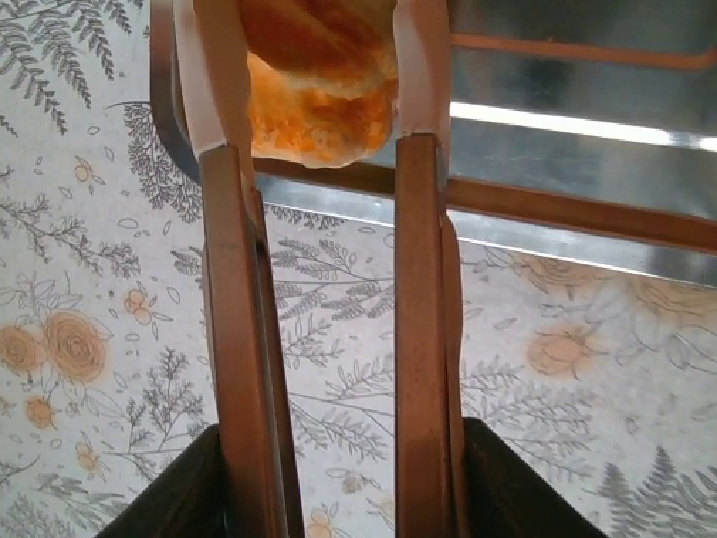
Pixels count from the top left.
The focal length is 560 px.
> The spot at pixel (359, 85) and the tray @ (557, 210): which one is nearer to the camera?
The spot at pixel (359, 85)
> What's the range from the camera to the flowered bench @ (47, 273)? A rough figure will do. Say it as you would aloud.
Twenty-seven centimetres
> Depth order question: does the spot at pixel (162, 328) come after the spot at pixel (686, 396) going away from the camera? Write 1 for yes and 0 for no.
1
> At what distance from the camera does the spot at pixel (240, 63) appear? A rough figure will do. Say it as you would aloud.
Eleven centimetres
